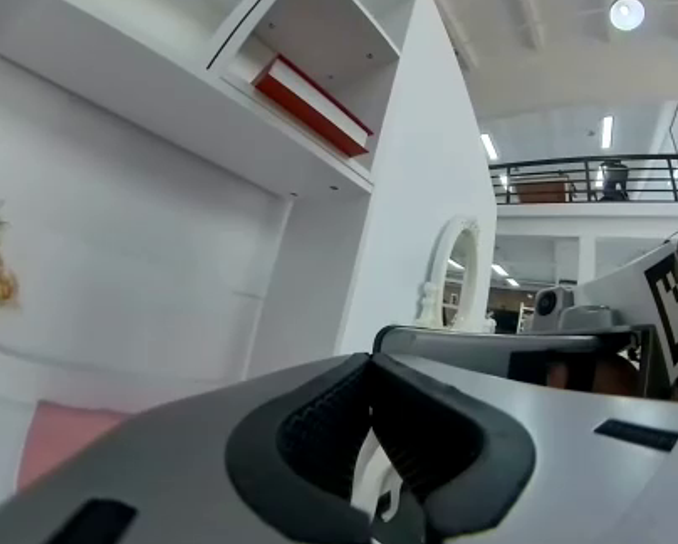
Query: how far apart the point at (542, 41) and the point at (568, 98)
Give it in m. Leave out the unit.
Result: 1.15
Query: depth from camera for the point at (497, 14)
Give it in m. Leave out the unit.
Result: 1.91
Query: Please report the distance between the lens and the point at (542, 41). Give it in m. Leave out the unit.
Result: 1.97
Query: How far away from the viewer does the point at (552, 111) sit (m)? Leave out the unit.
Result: 2.85
